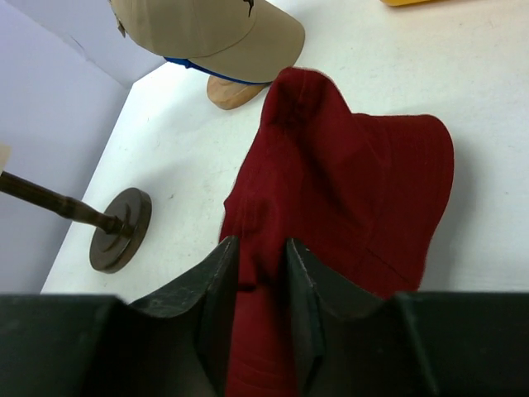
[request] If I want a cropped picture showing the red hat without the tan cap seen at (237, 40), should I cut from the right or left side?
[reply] left
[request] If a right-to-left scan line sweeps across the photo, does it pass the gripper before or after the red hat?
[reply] after
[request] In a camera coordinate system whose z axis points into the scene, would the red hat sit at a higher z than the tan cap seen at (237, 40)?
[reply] no
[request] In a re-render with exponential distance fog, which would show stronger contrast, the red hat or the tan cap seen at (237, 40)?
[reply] the red hat
